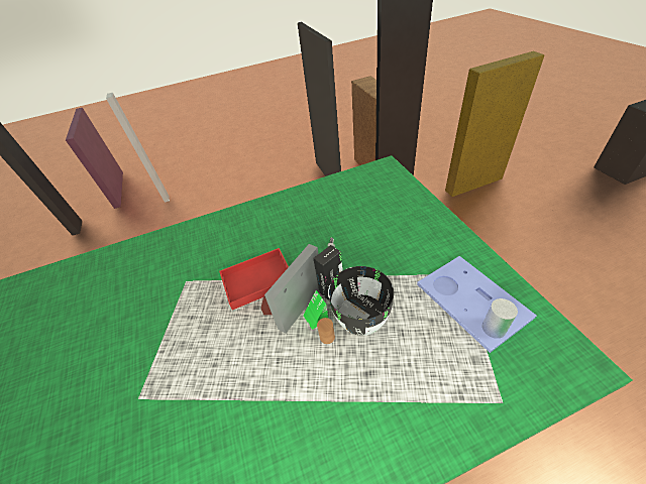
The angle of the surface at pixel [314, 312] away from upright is 33 deg.
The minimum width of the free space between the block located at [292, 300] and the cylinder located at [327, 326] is 6.4 centimeters.
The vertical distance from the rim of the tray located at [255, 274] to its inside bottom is 2.0 centimeters.
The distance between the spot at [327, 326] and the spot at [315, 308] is 5.8 centimeters.
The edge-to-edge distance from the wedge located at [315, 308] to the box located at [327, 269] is 2.5 centimeters.
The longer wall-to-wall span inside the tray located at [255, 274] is 14.7 centimeters.
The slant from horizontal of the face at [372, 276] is 86 deg.
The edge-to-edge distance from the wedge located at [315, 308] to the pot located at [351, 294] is 0.8 centimeters.
